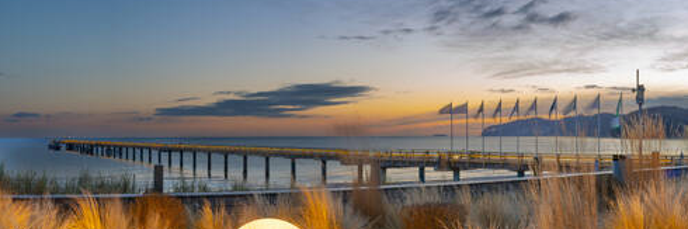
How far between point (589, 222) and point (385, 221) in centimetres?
367

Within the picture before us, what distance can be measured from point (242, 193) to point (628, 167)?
4463 millimetres

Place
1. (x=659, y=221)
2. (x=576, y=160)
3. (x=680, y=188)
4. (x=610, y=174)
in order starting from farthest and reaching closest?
(x=610, y=174) → (x=680, y=188) → (x=659, y=221) → (x=576, y=160)

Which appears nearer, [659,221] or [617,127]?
[659,221]

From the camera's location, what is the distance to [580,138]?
17.9 feet

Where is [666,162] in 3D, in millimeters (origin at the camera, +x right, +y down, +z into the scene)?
(5814, 862, 12529)

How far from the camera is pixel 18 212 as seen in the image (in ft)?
19.5

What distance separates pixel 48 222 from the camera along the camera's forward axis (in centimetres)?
559

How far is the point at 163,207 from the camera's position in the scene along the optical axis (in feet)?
21.5

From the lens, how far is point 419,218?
6.11 meters

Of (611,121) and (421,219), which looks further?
(611,121)

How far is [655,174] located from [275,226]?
4.54m

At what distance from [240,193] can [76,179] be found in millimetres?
7862

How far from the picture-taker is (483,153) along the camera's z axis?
35.8 metres

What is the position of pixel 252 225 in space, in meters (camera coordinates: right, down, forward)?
(-0.55, 0.66, 4.00)

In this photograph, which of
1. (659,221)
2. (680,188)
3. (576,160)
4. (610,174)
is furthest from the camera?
(610,174)

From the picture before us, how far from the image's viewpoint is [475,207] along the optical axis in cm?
737

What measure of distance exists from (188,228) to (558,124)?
12.5ft

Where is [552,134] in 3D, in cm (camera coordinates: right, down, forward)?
(159, 15, 526)

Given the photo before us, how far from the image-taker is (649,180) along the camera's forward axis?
683 centimetres

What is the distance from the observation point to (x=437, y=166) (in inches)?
1451

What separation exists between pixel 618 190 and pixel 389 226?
2.55m
